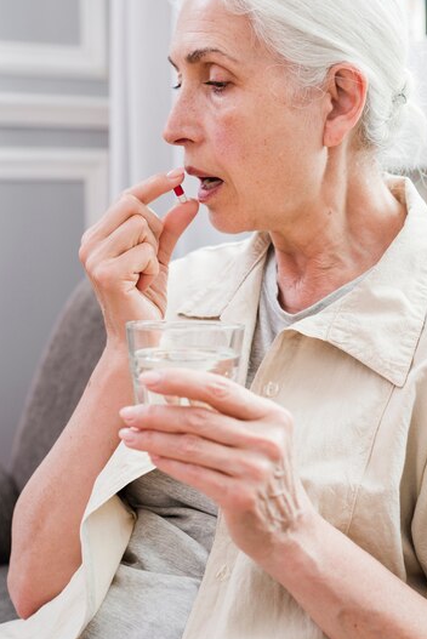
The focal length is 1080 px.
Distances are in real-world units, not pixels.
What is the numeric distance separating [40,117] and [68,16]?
29 centimetres

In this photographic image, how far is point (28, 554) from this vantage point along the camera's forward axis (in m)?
1.42

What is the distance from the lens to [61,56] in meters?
2.80

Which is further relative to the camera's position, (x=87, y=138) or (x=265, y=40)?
(x=87, y=138)

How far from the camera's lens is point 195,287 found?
1.56 m

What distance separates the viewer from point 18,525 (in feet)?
4.72

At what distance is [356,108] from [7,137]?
1598 mm

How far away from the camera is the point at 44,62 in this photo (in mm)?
2766

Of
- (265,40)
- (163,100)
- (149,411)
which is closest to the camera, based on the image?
(149,411)

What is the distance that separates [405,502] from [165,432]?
403mm

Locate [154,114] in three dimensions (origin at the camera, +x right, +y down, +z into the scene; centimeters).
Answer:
(-14, -47, 248)

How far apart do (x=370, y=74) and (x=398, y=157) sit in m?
0.19

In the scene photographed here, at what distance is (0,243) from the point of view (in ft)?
9.20

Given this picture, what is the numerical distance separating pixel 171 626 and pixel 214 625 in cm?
11

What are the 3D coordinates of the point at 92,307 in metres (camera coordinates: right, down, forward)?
(-0.23, -0.02, 2.07)

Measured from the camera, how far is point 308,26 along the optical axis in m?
1.30

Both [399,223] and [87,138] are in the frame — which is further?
[87,138]

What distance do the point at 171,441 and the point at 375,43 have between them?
65cm

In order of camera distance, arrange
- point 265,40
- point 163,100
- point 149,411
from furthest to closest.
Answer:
point 163,100 > point 265,40 > point 149,411

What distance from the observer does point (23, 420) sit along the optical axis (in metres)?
2.16

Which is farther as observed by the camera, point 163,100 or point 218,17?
point 163,100

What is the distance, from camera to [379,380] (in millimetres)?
1244

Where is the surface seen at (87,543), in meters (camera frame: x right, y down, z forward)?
(-0.15, 0.28, 1.33)
